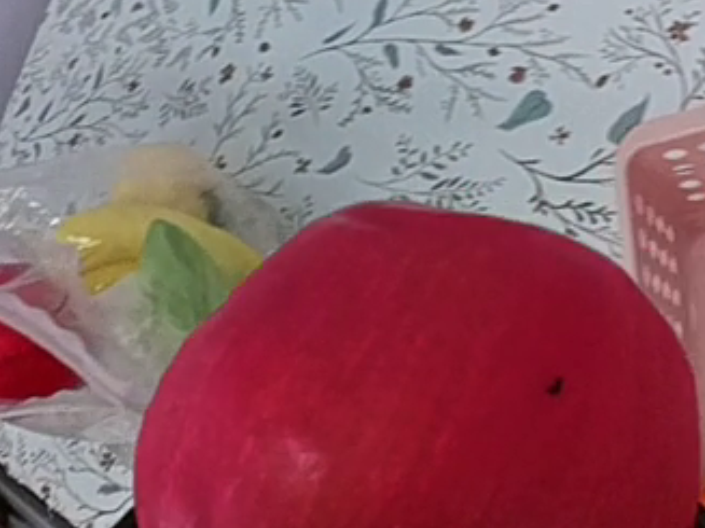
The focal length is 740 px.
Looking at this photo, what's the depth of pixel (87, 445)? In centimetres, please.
54.5 centimetres.
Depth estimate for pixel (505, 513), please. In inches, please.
Looks like 2.6 inches.
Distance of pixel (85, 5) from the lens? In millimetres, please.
It's roughly 748 millimetres from the lens.
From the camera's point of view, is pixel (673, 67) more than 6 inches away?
yes
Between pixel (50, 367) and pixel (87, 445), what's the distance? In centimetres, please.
~24.6 centimetres
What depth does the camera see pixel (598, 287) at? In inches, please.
Around 3.2 inches.
